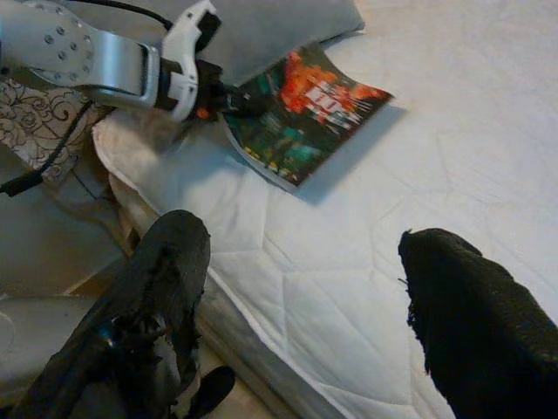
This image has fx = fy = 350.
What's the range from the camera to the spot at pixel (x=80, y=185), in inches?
22.6
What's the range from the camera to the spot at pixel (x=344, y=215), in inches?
14.2
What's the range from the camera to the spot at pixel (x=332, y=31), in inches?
21.0
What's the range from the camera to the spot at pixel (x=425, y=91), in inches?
18.6
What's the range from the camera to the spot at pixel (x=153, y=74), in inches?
11.9
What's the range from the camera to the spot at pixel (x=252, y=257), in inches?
14.8
